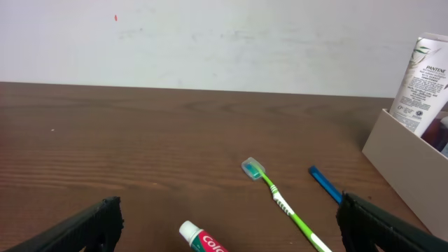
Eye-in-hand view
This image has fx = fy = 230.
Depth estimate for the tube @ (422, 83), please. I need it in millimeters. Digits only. 320
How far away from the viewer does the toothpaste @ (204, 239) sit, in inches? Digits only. 9.2
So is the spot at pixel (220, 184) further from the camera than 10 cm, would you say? yep
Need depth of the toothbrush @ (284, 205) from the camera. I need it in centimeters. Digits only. 29.7
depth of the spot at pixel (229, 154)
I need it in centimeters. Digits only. 38.8
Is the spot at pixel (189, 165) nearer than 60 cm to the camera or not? yep
